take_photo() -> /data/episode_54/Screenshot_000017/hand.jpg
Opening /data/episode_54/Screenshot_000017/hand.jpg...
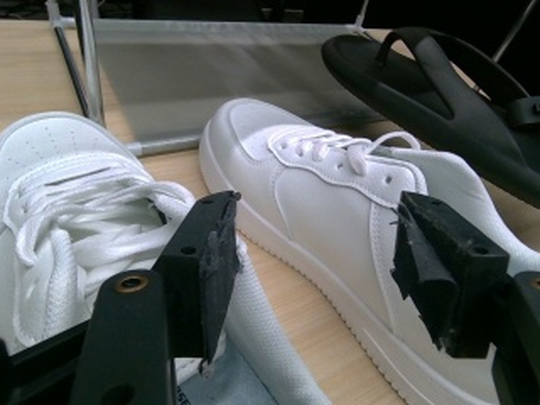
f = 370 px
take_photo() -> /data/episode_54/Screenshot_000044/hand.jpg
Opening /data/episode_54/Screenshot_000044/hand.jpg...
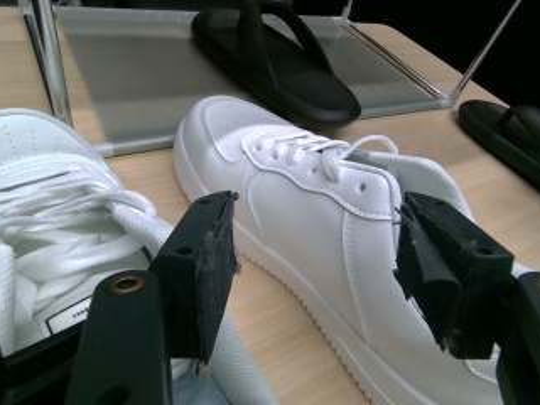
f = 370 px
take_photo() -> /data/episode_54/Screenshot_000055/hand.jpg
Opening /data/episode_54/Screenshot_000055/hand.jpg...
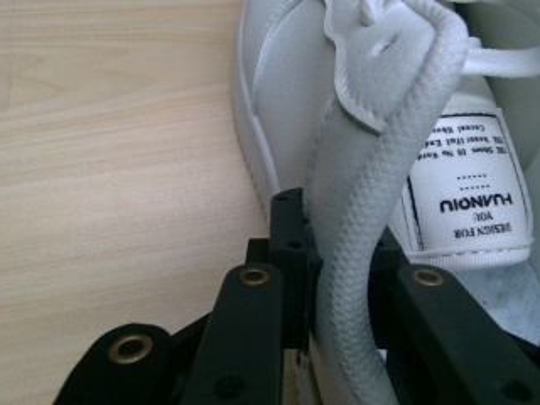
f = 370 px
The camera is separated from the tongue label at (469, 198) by 10.9 cm.
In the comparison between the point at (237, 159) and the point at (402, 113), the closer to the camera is the point at (402, 113).
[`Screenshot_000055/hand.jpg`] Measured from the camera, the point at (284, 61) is 13.3 cm away.
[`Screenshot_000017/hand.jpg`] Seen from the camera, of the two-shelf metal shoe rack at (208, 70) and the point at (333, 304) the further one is the two-shelf metal shoe rack at (208, 70).
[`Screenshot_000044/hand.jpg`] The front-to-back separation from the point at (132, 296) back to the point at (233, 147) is 17.0 cm.
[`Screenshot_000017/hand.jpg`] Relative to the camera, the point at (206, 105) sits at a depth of 37.2 cm.
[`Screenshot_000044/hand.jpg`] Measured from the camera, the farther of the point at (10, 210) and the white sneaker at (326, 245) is the white sneaker at (326, 245).
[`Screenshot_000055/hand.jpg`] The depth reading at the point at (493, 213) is 10.7 cm.
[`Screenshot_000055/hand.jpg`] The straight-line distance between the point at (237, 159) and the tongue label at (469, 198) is 9.8 cm.
